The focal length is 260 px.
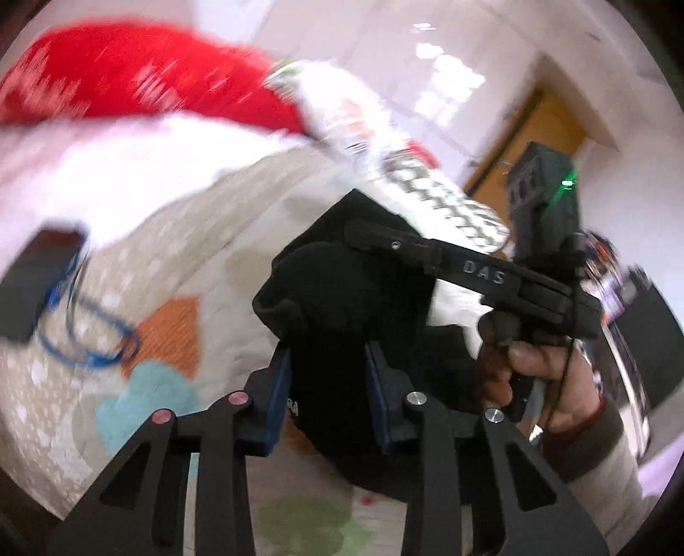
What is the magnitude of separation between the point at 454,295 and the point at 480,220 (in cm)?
39.1

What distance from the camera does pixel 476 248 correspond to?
70.9cm

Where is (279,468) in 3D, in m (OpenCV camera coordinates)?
(-0.035, 0.134, 0.149)

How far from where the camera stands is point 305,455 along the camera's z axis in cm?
16.4

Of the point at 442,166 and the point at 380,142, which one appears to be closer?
the point at 380,142

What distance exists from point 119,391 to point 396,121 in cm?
222.7

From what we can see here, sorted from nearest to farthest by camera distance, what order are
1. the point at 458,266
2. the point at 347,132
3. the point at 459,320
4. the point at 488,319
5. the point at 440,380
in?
the point at 458,266 < the point at 488,319 < the point at 440,380 < the point at 459,320 < the point at 347,132

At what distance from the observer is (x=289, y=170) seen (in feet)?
1.533

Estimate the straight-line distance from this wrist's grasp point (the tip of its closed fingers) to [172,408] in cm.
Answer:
12.0

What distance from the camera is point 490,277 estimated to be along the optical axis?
0.351 ft

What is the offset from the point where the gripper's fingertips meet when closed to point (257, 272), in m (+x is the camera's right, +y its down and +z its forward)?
(-0.074, -0.043, 0.140)

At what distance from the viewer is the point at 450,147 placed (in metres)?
1.801

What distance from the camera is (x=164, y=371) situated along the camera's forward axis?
15.6 centimetres

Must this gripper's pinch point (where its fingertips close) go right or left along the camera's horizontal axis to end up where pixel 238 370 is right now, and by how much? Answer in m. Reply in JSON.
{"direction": "left", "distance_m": 0.070}

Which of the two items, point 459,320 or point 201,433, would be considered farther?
point 459,320

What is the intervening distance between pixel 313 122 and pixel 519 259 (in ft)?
2.039

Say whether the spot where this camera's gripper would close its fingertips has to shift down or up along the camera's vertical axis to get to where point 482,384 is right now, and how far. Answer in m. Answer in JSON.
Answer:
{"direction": "down", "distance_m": 0.038}

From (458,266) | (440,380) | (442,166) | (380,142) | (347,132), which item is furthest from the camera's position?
(442,166)

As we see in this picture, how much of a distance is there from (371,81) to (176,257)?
83.23 inches

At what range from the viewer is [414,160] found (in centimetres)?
65.5

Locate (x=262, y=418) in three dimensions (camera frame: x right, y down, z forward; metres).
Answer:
(-0.021, 0.043, 0.072)

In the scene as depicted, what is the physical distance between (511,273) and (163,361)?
22.5cm

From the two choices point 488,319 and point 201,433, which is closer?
point 201,433

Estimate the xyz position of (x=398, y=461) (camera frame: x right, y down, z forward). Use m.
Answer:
(0.056, 0.146, 0.171)

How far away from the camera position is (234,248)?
0.913 feet

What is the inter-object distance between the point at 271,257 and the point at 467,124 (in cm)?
219.4

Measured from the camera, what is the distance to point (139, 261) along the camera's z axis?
0.205m
